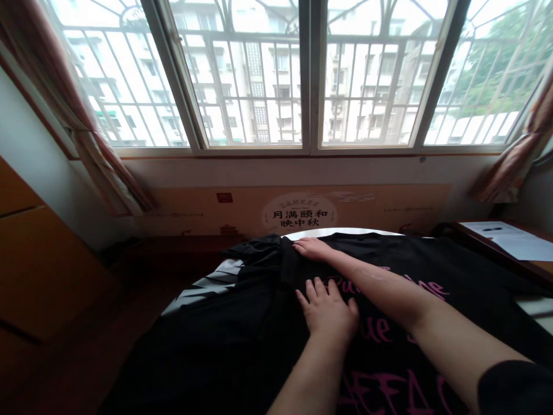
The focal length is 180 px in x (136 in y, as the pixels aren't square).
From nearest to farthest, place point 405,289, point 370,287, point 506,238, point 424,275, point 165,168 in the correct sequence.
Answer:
point 405,289, point 370,287, point 424,275, point 506,238, point 165,168

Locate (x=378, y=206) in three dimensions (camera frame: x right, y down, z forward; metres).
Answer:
(0.798, -0.013, 1.330)

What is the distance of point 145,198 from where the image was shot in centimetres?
145.0

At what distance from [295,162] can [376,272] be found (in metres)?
1.078

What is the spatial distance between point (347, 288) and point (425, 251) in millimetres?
285

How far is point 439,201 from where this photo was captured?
128.5 centimetres

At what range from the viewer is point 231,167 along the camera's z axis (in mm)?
1316

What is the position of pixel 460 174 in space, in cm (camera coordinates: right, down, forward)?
(133.6, -32.1, 114.9)

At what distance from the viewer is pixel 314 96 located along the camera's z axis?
1038mm

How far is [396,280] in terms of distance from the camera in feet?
0.952

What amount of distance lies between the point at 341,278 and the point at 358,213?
108.1cm

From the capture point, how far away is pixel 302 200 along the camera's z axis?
135.3cm

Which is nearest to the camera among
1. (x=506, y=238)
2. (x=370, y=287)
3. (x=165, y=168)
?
(x=370, y=287)

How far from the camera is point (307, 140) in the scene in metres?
1.169

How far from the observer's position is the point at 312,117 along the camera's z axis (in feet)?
3.648

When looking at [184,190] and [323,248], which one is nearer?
[323,248]

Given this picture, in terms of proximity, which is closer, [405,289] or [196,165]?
[405,289]

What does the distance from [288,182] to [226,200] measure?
0.497 m

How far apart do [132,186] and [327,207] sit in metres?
1.298

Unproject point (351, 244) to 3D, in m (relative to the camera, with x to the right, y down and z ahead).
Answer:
(0.250, 0.162, 0.575)

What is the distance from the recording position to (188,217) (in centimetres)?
155.4

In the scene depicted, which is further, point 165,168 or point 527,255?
point 165,168

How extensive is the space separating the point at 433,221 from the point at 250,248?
1630mm
